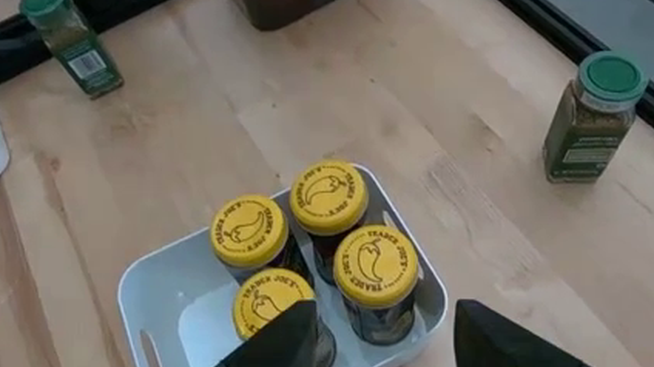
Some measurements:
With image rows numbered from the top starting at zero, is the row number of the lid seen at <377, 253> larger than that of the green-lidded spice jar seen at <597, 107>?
yes

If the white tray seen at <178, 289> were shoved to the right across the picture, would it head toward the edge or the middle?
the middle

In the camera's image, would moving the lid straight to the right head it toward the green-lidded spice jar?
yes

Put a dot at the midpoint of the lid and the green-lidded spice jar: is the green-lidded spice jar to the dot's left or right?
right

